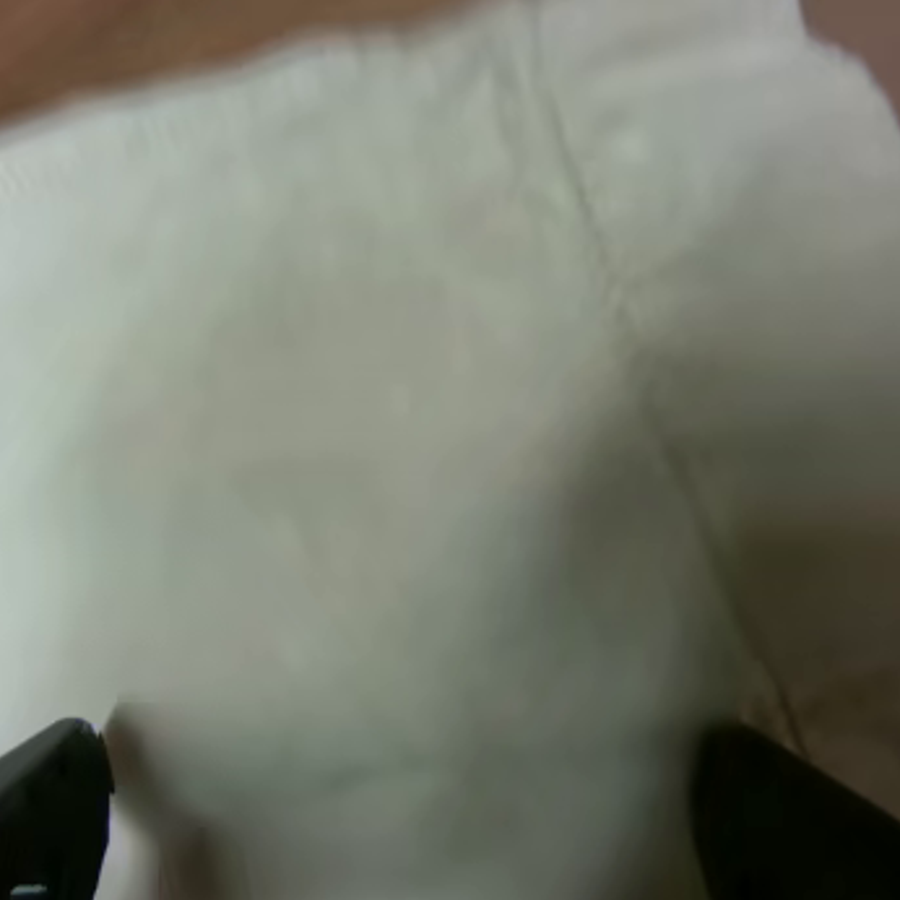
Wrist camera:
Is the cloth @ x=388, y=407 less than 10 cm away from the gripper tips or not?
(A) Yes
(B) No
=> A
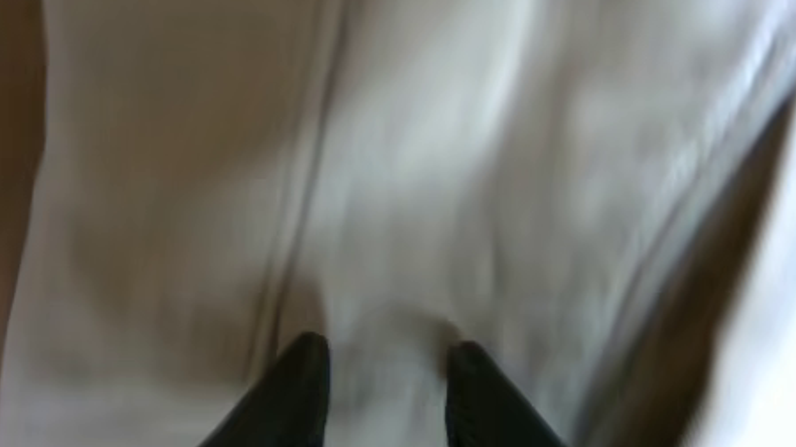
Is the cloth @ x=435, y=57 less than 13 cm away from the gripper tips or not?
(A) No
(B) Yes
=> B
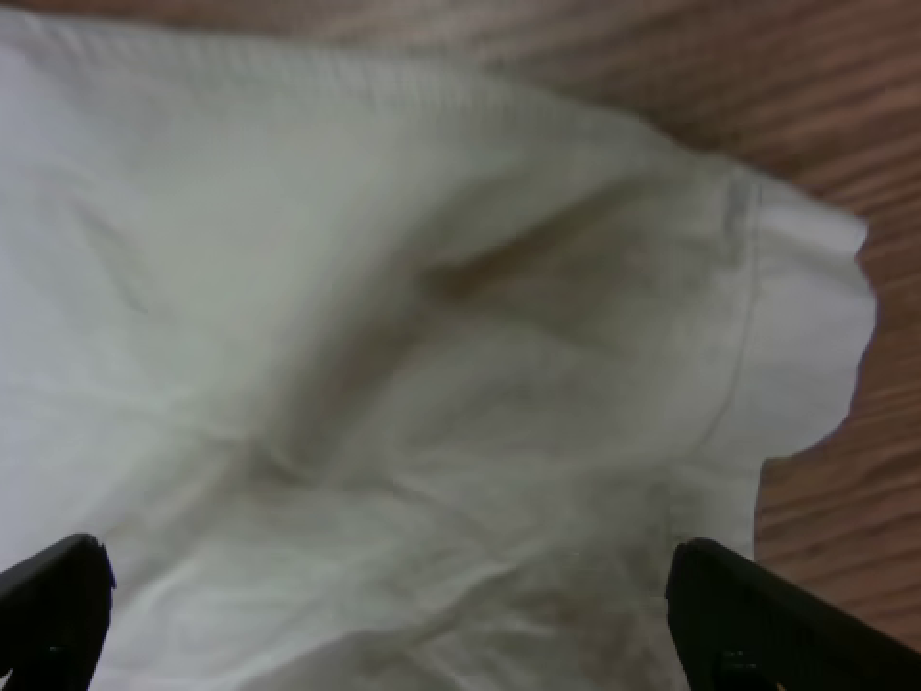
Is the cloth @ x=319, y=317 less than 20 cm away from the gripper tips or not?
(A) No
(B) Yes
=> B
